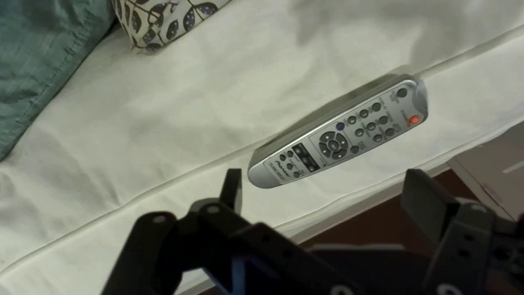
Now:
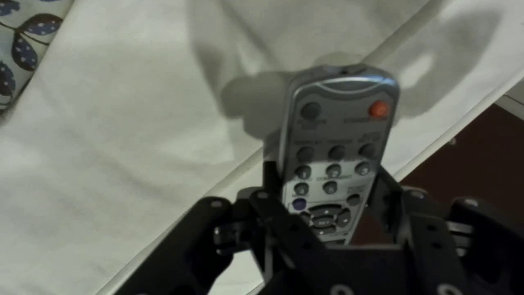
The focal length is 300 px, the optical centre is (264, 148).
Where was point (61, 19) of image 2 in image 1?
[218, 9]
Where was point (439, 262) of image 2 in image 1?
on the gripper
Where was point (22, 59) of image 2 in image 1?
[187, 22]
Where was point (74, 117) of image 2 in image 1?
[198, 66]
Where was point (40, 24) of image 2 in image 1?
[206, 7]
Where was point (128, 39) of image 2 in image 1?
[253, 32]
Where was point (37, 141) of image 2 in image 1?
[168, 72]
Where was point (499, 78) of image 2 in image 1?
[463, 133]
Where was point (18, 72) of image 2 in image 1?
[181, 28]
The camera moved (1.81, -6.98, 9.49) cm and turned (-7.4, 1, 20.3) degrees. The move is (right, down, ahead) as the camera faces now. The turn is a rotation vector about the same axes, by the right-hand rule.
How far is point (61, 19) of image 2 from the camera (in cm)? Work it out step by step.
Match in image 1: (218, 9)
Lens distortion: small
With the camera's turn undone = (218, 9) rotated by (7.4, -1, -20.3) degrees = (154, -13)
Shift in x = 154 − 61 = 93 px
Pixels from centre = 154 − 264 = -110 px
Depth = (focal length × move right − pixels from centre × move ahead) / shift = (300 × 1.81 − (-110) × 9.49) / 93 = (543 − (-1043.9)) / 93 = 1586.9 / 93 = 17.1 cm
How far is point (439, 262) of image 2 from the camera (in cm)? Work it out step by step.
Match in image 1: it moves with the camera, so can't triangulate
Depth ≈ 7.9 cm
